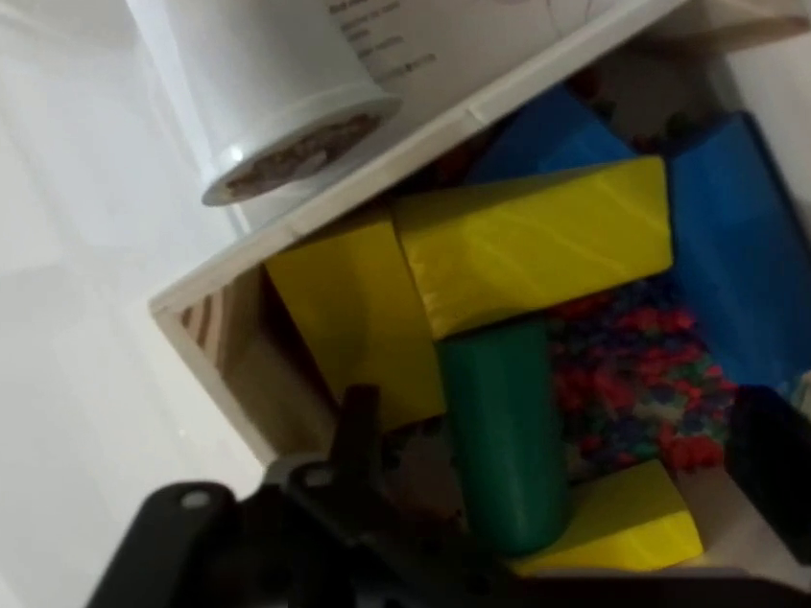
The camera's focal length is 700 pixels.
<question>Is the green block more than 2 inches wide, edge to edge?</question>
<answer>Nope</answer>
<question>How far from the camera would you say the white cup is? (Unit: inches) Just the number.</question>
<answer>5.5</answer>
<question>Camera-to-open wooden box range? (Unit: inches) Just the number.</question>
<answer>5.3</answer>
